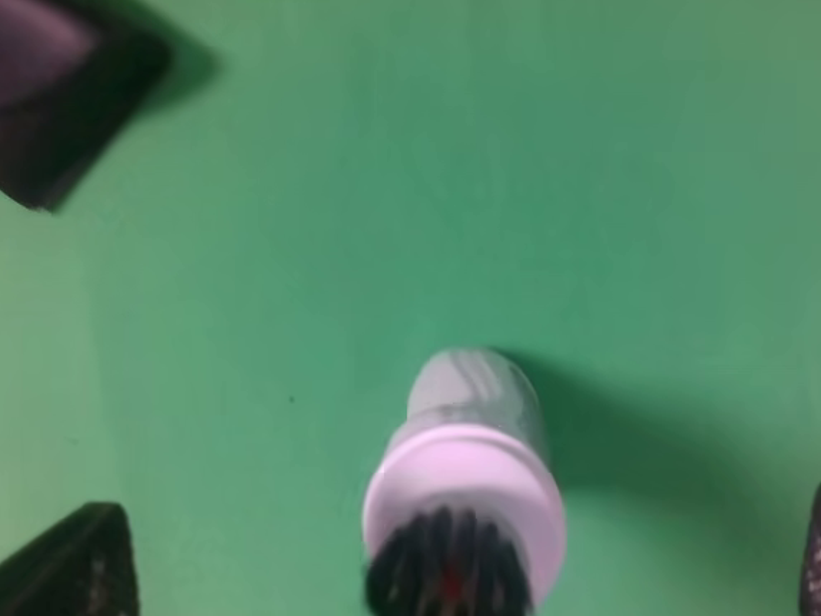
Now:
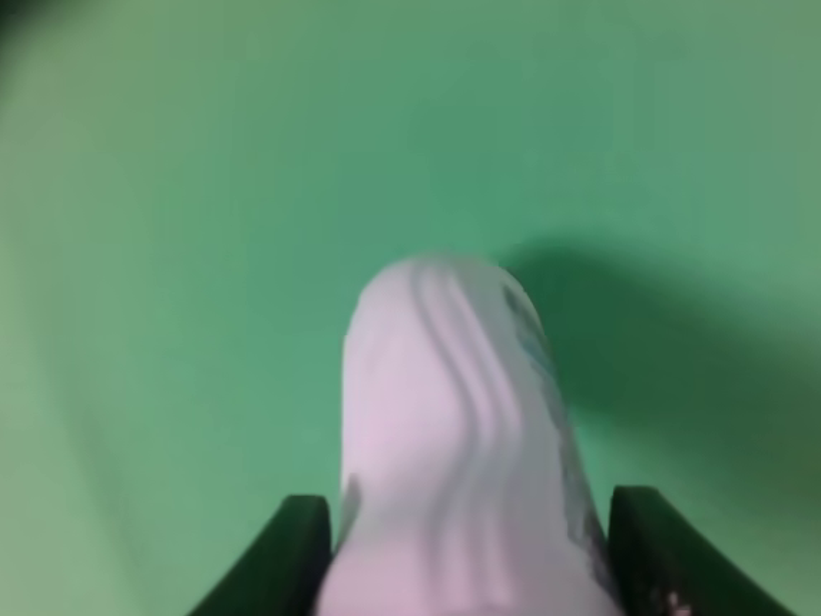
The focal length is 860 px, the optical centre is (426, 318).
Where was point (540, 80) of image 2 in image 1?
[502, 181]
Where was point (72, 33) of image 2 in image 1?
[175, 125]
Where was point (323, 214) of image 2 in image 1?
[340, 264]
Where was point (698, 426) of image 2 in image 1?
[608, 442]
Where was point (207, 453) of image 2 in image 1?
[230, 445]
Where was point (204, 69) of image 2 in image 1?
[266, 156]
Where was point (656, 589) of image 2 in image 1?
on the gripper
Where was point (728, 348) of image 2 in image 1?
[631, 383]
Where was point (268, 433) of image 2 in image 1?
[281, 431]
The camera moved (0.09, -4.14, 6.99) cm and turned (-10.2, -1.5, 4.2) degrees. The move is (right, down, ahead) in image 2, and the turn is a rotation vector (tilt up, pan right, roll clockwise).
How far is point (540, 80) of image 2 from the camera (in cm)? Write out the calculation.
Same point in image 1: (502, 181)
Lens distortion: small
Without the rotation = (502, 181) rotated by (10.2, 1.5, -4.2) degrees = (512, 11)
Parallax in y = 11 - 80 = -69 px
Pixels from centre = 11 - 318 = -307 px
Depth = (focal length * move down - pixels from centre * move ahead) / parallax = (860 * (-4.14) - (-307) * 6.99) / (-69) = (-3560.4 - (-2145.93)) / (-69) = -1414.47 / (-69) = 20.5 cm
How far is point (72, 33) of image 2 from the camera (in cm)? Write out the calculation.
Same point in image 1: (175, 125)
Lens distortion: small
Without the rotation = (175, 125) rotated by (10.2, 1.5, -4.2) degrees = (166, -22)
Parallax in x = 166 - 72 = 94 px
Pixels from centre = 166 - 426 = -260 px
Depth = (focal length * move right - pixels from centre * move ahead) / parallax = (860 * 0.09 - (-260) * 6.99) / 94 = (77.4 - (-1817.4)) / 94 = 1894.8 / 94 = 20.2 cm
